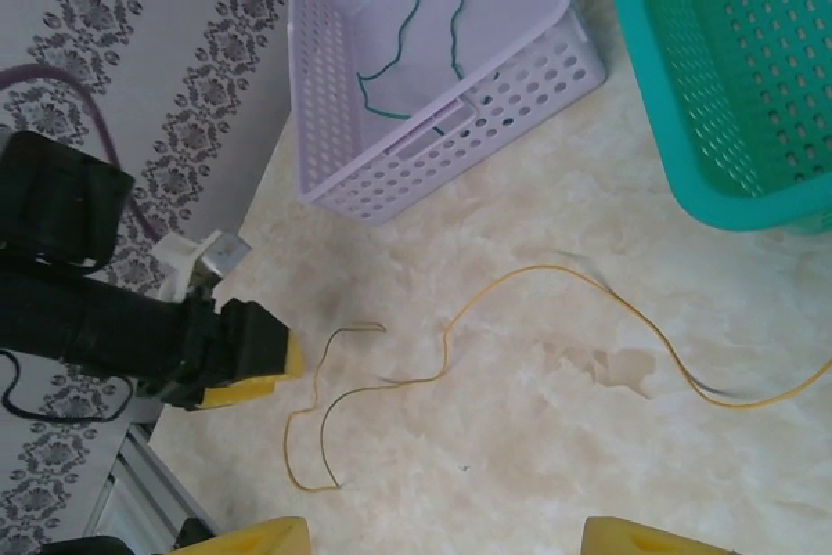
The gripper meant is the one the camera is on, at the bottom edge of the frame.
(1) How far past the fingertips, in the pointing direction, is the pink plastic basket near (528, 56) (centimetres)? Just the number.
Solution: 32
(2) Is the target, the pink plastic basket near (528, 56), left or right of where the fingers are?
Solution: right
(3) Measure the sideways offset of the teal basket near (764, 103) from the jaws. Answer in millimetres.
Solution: right by 187
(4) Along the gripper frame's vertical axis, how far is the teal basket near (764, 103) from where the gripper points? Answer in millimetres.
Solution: up by 59
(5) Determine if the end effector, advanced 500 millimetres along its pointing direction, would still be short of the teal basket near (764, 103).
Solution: no
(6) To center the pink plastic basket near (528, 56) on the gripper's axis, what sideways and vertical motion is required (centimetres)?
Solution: right by 6, up by 8
